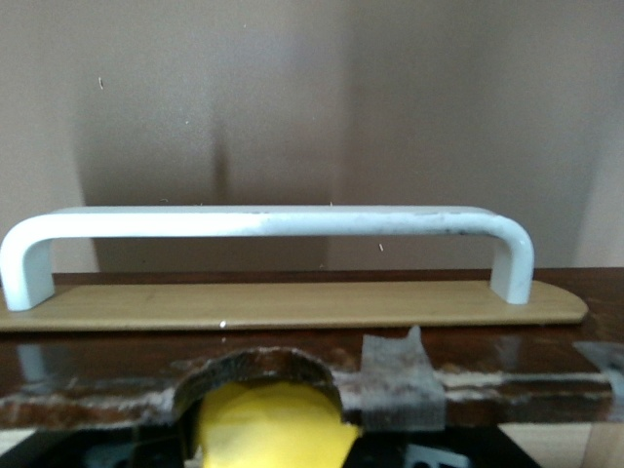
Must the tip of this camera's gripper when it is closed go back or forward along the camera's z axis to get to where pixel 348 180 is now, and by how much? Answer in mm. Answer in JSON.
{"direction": "forward", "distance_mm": 100}

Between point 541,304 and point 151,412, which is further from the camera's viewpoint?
point 541,304

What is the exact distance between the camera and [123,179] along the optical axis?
0.848 ft

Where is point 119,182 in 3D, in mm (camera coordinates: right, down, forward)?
(-135, -36, 259)

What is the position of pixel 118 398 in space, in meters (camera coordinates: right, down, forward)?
(-0.045, 0.038, 0.087)

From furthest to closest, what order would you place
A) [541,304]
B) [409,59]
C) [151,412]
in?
[409,59]
[541,304]
[151,412]

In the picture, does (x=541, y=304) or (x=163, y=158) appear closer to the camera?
(x=541, y=304)

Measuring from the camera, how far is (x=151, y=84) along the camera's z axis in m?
0.239

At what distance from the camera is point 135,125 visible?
247 millimetres

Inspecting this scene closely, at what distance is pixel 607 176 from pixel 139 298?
0.312 meters

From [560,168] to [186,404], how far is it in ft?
0.932

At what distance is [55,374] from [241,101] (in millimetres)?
194

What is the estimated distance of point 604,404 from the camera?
8.9cm

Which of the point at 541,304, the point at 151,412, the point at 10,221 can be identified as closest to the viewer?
the point at 151,412

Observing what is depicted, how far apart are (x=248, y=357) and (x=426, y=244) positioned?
0.672ft

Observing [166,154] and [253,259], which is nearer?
[166,154]

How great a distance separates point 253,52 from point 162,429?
0.215 meters

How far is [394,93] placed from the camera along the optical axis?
9.67 inches

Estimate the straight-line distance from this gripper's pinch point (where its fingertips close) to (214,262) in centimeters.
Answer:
13.8

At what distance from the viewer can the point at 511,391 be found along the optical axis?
0.089 m

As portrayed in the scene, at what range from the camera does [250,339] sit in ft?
0.355

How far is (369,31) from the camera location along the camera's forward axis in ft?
0.764

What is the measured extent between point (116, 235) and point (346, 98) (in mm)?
177

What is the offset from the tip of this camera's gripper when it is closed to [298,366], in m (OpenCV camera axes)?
(0.007, -0.024, -0.062)

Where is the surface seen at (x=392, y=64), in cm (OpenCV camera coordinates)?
(5.0, -10.9, 24.0)

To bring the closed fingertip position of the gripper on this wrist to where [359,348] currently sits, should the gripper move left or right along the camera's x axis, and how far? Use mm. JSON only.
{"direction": "right", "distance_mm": 23}

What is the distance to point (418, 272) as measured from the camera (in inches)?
6.03
